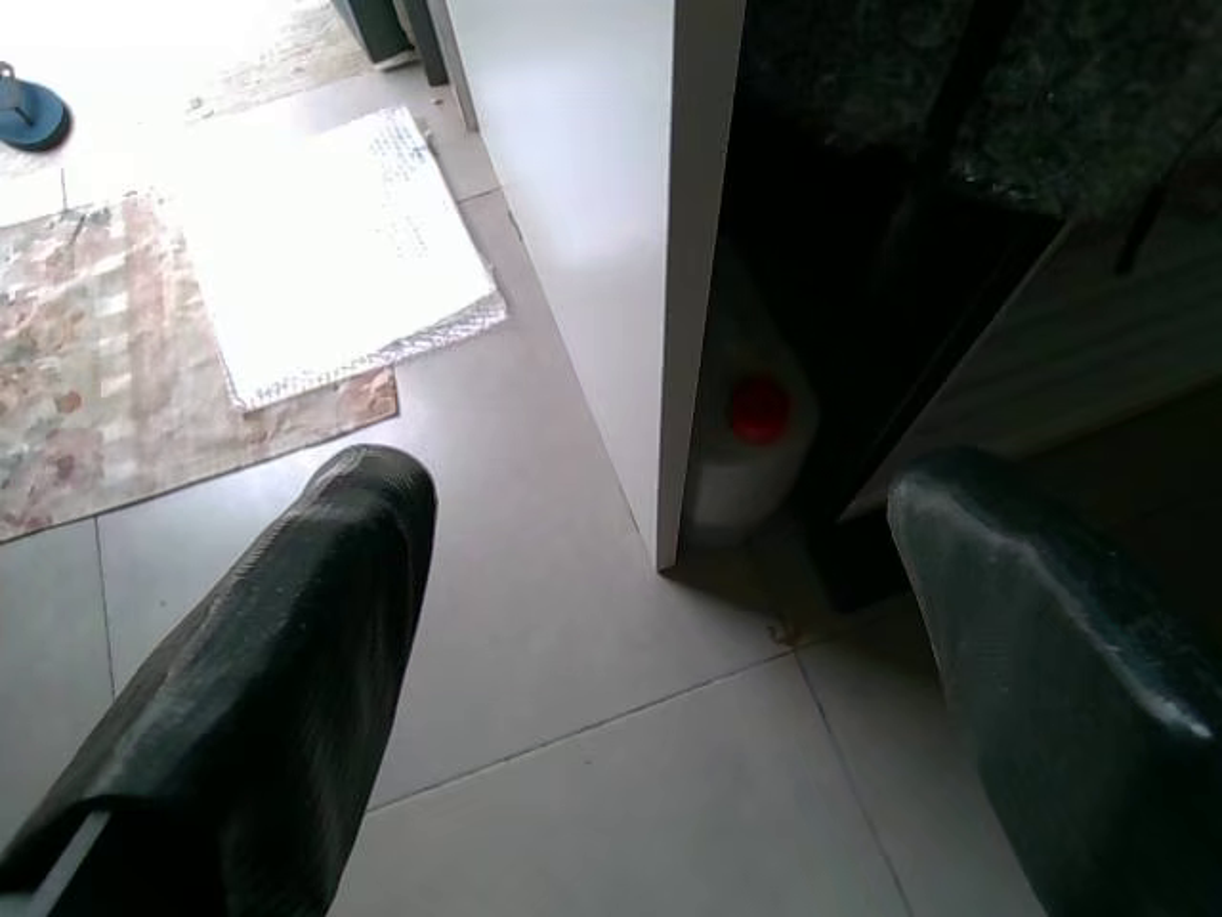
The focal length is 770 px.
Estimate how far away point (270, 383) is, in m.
0.801
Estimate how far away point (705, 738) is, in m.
0.663
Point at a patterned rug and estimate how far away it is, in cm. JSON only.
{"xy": [113, 363], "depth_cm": 82.3}
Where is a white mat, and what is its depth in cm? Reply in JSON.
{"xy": [323, 251], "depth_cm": 85.8}
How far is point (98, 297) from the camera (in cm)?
85.8
